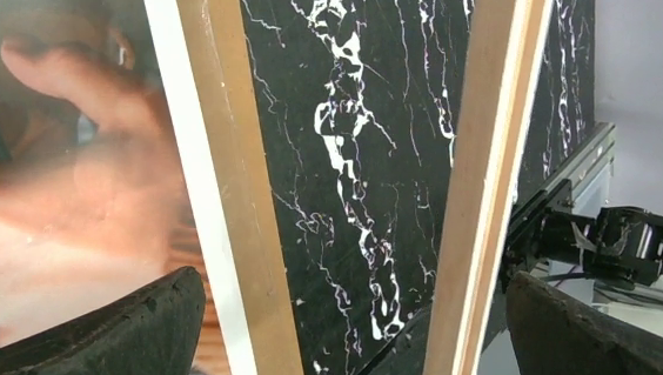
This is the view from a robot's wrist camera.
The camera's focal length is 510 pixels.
Q: Could you estimate how far point [426, 65] is from the camera (metres)?
A: 0.412 m.
Q: Tell me: point [370, 55] or point [235, 2], which is nearer the camera?
A: Looks like point [235, 2].
Q: I'd like to know the distance between point [37, 146] and point [426, 65]. Use metres.
A: Straight line: 0.290 m.
Q: What distance separates point [227, 166] from the camera (metres)?
A: Close to 0.283 m.
Q: Could you check which is nearer to the camera, point [37, 146] or point [270, 114]?
A: I'd say point [37, 146].
